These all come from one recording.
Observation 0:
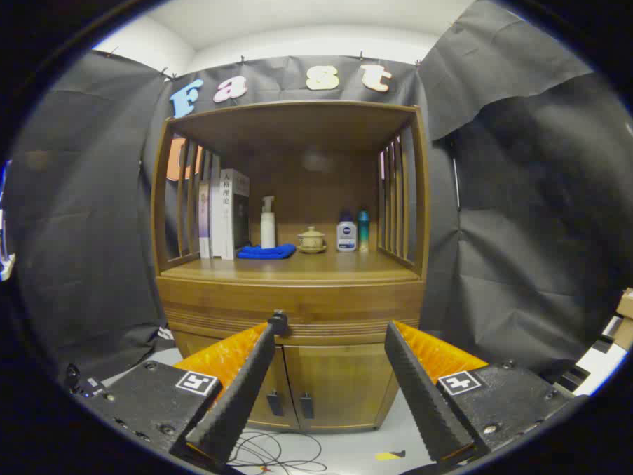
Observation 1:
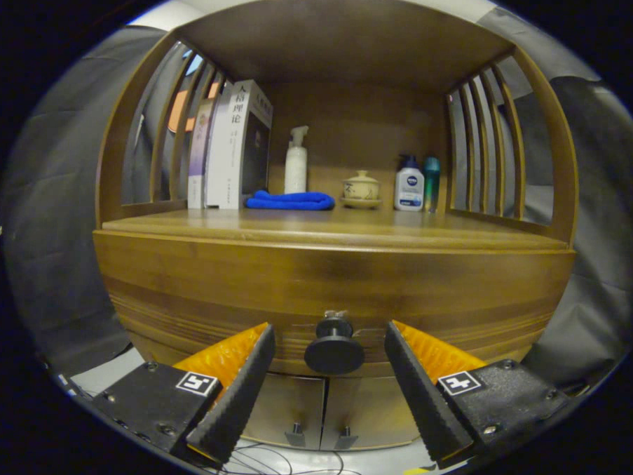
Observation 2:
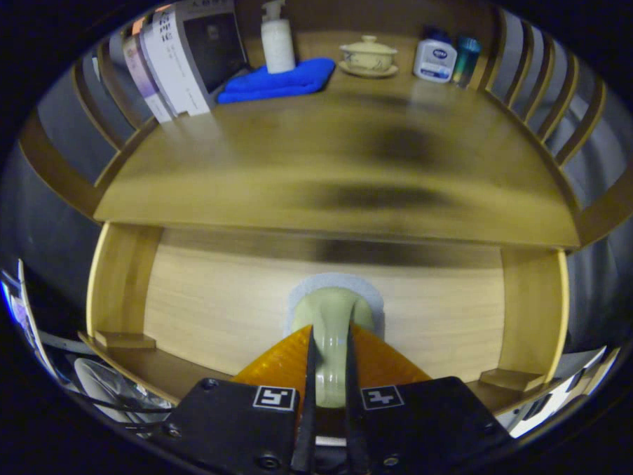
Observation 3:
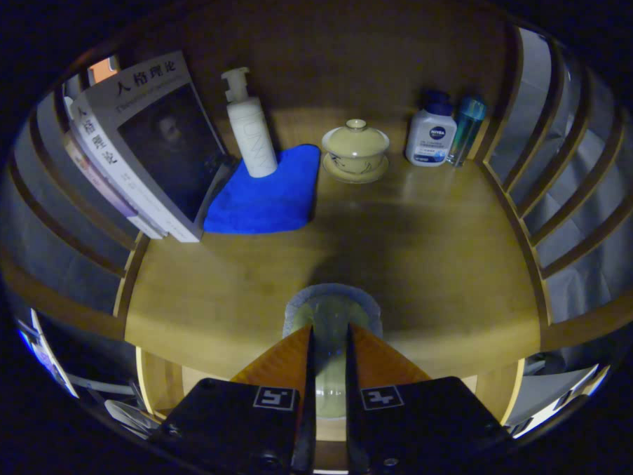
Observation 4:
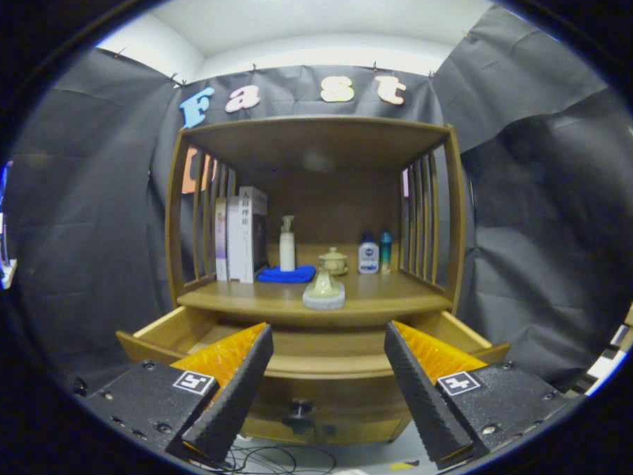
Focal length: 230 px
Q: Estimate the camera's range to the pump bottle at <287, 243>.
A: 0.656 m
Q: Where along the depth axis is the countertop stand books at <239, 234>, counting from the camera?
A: 0.540 m
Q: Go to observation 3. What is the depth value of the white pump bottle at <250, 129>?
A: 0.238 m
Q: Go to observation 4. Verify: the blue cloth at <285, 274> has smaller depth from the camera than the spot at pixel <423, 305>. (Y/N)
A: N
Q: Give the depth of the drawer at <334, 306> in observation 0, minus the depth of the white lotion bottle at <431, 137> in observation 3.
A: 0.143 m
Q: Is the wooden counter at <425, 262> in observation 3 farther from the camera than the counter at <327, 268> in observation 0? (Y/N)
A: N
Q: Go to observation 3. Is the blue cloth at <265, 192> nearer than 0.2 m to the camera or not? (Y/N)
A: N
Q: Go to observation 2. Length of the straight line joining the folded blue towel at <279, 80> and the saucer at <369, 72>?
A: 0.125 m
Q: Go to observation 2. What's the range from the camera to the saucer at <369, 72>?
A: 0.221 m
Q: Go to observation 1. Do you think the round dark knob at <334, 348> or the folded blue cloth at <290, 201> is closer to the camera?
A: The round dark knob
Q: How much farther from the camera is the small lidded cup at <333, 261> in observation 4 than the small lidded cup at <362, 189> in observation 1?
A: 0.221 m
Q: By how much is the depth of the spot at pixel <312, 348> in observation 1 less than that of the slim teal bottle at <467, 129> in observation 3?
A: 0.106 m
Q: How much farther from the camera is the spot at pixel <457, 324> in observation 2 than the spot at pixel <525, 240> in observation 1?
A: 0.040 m
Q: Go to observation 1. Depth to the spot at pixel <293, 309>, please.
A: 0.155 m
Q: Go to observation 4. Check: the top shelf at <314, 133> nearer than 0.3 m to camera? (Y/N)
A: N
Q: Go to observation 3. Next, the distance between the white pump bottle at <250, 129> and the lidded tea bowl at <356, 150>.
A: 0.131 m
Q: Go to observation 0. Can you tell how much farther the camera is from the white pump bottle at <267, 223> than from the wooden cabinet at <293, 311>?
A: 0.296 m
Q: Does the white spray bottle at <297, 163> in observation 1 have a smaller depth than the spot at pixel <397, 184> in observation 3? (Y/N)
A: N
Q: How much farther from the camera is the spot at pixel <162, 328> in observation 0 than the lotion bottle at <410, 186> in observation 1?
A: 0.588 m
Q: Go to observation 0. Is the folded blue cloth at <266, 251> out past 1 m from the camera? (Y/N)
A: N
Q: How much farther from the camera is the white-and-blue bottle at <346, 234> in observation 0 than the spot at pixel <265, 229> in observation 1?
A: 0.527 m
